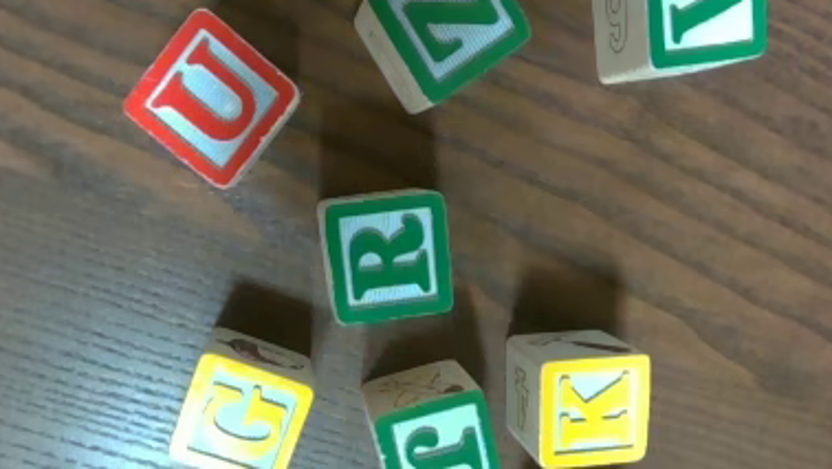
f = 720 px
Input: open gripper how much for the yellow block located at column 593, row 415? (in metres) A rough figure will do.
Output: about 0.03 m
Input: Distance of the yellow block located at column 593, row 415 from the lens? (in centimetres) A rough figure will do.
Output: about 19 cm
